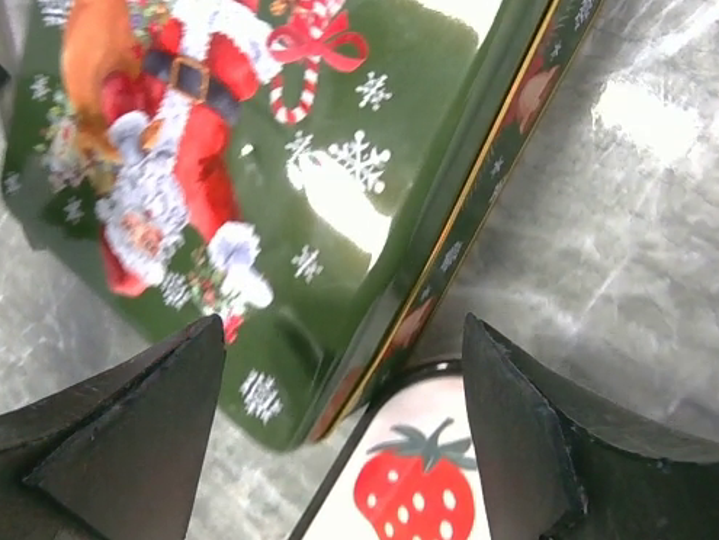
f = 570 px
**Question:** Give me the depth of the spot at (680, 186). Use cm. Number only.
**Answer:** 16.3

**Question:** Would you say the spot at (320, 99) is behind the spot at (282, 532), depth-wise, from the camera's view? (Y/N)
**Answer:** N

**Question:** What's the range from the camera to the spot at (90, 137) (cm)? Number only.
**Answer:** 19.1

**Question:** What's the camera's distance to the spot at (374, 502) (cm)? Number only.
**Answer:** 22.1

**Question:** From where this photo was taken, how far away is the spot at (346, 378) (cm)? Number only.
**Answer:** 16.9

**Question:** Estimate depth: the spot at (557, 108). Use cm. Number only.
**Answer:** 17.7

